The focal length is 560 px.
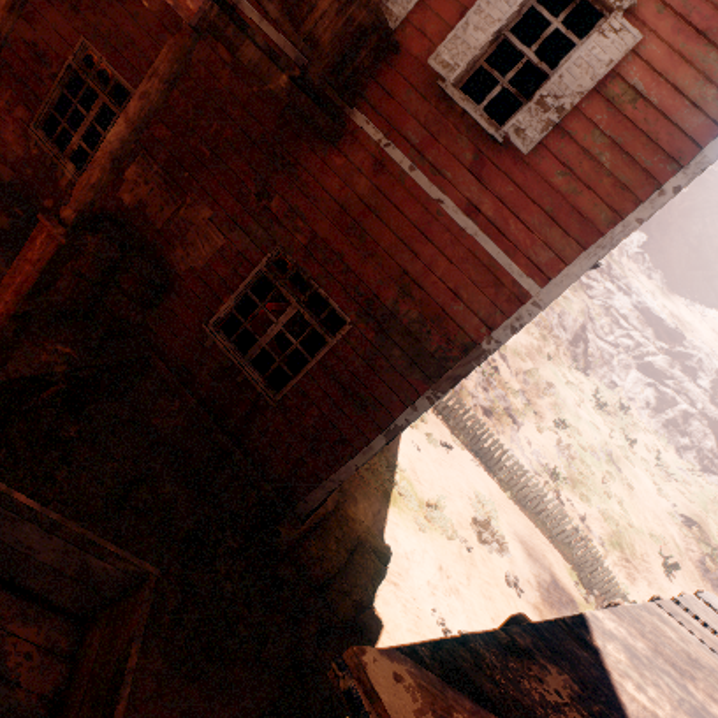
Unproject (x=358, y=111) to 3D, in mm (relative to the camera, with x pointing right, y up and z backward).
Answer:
(-53, 2809, -6691)

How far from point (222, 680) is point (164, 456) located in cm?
319

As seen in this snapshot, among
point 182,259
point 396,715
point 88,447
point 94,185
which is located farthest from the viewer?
point 182,259

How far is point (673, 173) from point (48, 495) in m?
7.21

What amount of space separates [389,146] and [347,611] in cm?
580

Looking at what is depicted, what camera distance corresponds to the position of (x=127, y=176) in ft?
24.6

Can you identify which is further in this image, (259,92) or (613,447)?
(613,447)

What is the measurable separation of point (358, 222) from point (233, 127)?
6.68ft

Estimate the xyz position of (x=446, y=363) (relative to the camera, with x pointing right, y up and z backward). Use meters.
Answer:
(0.97, -0.07, -6.72)

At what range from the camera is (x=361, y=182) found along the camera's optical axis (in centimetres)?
677

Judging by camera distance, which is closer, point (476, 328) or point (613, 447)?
point (476, 328)

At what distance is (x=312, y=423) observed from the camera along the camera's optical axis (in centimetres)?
721

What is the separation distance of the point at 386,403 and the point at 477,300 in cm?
159

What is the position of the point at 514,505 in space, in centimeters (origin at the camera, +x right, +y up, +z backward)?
(537, -524, -2050)

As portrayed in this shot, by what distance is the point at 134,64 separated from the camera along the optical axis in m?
7.33

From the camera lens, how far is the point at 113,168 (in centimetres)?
457

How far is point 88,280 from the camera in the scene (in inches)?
253

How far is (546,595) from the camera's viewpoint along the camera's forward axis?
16.0 m

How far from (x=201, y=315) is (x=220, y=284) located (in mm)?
516

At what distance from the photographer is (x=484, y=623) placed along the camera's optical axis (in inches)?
464

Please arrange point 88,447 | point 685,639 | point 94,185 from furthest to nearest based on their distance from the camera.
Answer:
1. point 88,447
2. point 685,639
3. point 94,185

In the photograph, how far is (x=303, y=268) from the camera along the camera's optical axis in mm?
7034

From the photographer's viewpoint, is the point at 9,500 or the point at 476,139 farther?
the point at 476,139
